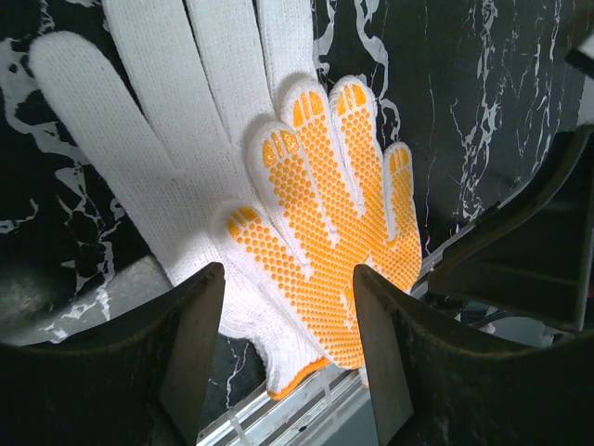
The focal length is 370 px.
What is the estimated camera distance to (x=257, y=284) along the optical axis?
0.613 ft

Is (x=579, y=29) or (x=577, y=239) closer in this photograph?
(x=577, y=239)

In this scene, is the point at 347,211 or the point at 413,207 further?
the point at 413,207

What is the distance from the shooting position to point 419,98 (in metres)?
0.251

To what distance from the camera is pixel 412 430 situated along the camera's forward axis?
0.256ft

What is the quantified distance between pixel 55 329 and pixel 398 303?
0.436 feet

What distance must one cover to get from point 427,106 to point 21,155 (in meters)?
0.241

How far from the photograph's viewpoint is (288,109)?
17.0 centimetres

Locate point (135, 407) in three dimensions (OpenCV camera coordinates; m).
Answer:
(-0.029, 0.034, 0.067)

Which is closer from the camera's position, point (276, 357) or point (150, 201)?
point (150, 201)

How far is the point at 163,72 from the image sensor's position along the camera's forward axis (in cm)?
13.7

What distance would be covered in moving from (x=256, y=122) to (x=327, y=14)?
0.072 m

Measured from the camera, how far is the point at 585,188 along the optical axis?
0.575 ft

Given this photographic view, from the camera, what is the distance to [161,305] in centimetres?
9.6

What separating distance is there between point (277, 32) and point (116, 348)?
15.1cm

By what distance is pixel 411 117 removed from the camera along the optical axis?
25.1 centimetres

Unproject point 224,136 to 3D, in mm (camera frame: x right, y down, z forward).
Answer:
(-29, -40, 161)

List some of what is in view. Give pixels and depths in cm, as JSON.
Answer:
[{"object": "white glove", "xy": [158, 140], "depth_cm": 14.3}]
